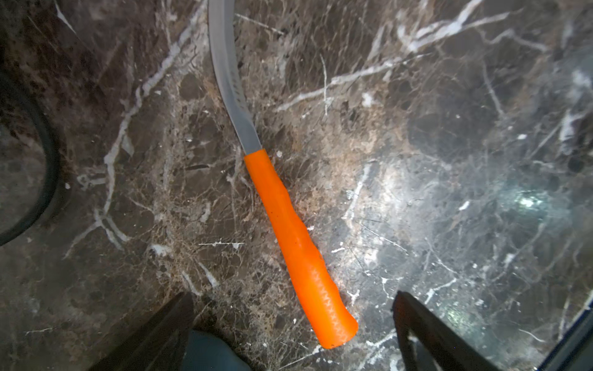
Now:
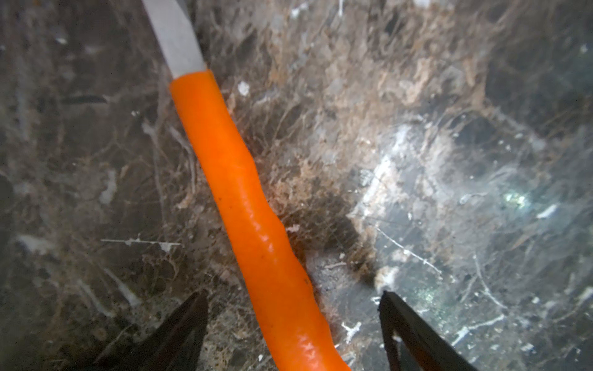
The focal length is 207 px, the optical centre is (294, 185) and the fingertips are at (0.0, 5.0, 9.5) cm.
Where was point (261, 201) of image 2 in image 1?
[292, 212]
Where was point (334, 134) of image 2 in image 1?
[329, 172]
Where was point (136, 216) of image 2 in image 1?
[220, 228]
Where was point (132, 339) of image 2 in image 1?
[211, 311]
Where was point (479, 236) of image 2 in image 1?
[425, 224]
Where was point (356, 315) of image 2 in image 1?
[355, 284]
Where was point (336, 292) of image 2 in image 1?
[340, 268]
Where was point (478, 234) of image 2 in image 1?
[424, 223]
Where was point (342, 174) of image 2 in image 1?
[336, 194]
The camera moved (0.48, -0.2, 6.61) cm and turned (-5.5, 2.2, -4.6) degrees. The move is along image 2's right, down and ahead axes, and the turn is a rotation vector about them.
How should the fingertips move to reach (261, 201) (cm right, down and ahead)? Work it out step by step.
Match in image 1: (292, 212)
Lens distortion: small
Corrected for the turn = (292, 212) rotated by (5.5, -2.2, 4.6) degrees = (283, 191)
Parallax in x = 283 − 261 = 22 px
Pixels from centre = 283 − 294 = -11 px
Depth = (focal length × move right − pixels from centre × move ahead) / parallax = (207 × 0.48 − (-11) × 6.61) / 22 = (99.36 − (-72.71)) / 22 = 172.07 / 22 = 7.8 cm
Right of the camera = (x − centre x) × depth / focal length = (261 − 294) × 7.8 / 207 = -1.2 cm
Down from the camera = (y − centre y) × depth / focal length = (201 − 185) × 7.8 / 207 = 0.6 cm
Offset = (right, down, depth) − fingertips = (-1.2, 0.6, 7.8) − (0.0, 5.0, 9.5) = (-1.2, -4.4, -1.7) cm
Would closing now pinch that exact spot? no
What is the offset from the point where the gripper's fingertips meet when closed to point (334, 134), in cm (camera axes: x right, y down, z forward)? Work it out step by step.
Match in image 1: (329, 172)
Lens distortion: small, but non-square pixels can throw off triangulation
Estimated depth ≈ 8.1 cm
Right of the camera = (x − centre x) × depth / focal length = (334 − 294) × 8.1 / 207 = 1.6 cm
Down from the camera = (y − centre y) × depth / focal length = (134 − 185) × 8.1 / 207 = -2.0 cm
Offset = (right, down, depth) − fingertips = (1.6, -2.0, 8.1) − (0.0, 5.0, 9.5) = (1.6, -7.0, -1.4) cm
Would closing now pinch that exact spot? no
